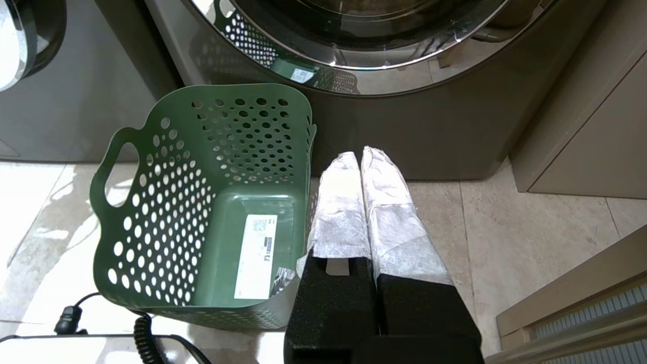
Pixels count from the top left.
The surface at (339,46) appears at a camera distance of 554 mm.
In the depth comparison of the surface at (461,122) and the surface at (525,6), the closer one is the surface at (525,6).
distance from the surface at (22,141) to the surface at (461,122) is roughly 995 mm
